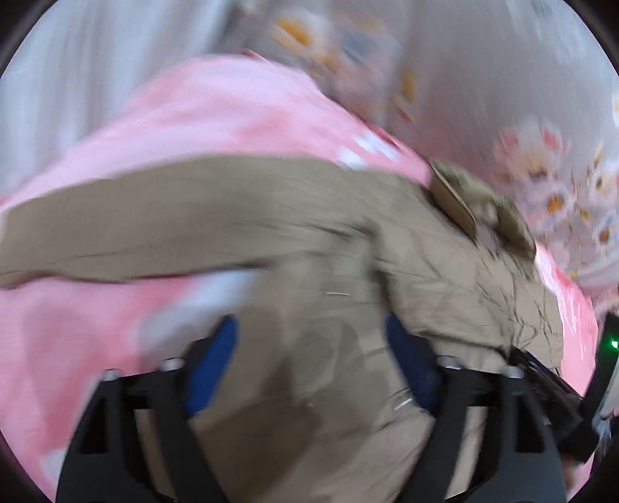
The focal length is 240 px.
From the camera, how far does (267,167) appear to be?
235 millimetres

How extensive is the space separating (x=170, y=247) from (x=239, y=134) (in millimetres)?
233

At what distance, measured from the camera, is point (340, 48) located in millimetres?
381

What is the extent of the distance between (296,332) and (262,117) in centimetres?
32.2

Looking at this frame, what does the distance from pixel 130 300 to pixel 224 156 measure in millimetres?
176

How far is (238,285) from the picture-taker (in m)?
0.16

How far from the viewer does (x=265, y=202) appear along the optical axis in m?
0.20

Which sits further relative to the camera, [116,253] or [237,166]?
[237,166]

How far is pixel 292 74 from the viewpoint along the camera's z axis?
1.323ft

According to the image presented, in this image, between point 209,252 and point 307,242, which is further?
point 307,242

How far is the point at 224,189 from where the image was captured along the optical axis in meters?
0.20

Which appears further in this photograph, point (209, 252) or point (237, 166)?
point (237, 166)

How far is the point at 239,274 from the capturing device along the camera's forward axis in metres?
0.17

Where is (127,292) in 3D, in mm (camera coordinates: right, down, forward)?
(-125, 29, 126)

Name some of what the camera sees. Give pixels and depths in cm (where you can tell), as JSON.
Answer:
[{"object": "pink blanket", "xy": [201, 112], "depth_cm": 29.8}, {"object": "grey floral cloth", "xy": [541, 170]}, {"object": "padded jacket", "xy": [348, 248], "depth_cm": 19.3}]

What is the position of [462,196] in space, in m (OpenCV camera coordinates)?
(0.268, -0.095, 0.349)

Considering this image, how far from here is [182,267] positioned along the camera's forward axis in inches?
5.74

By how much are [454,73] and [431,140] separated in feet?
0.58
